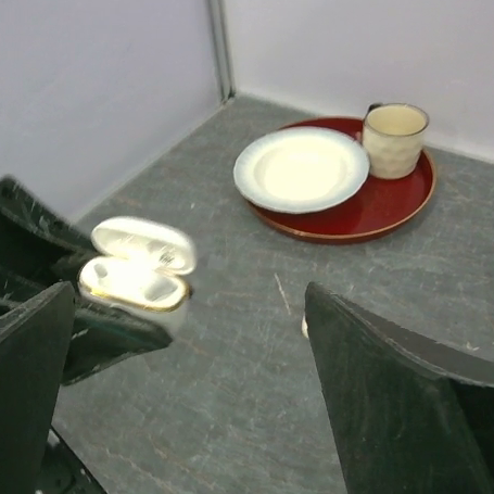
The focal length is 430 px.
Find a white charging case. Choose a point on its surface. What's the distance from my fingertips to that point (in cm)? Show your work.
Where the fingertips would meet: pixel (189, 293), depth ~ 14.9 cm
White charging case: pixel (144, 263), depth ~ 20.8 cm
Forward = object depth - fingertip depth = 20.8 - 14.9 = 5.9 cm
Right of the fingertips ~ -2.2 cm
Down from the fingertips ~ -0.7 cm
Straight-line distance = sqrt(forward**2 + right**2 + down**2) = sqrt(5.9**2 + (-2.2)**2 + (-0.7)**2) = 6.3 cm
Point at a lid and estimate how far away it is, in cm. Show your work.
Location: (161, 247)
Opposite edges: (95, 227), (196, 257)
Apparent span = sqrt((196 - 95)**2 + (257 - 227)**2) = 105 px
Actual span ~ 5.1 cm
Distance = focal length * actual span / apparent span = 430 * 5.1 / 105 = 20.9 cm
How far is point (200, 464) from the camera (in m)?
0.441
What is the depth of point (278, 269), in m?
0.595
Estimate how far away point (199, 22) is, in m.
0.862
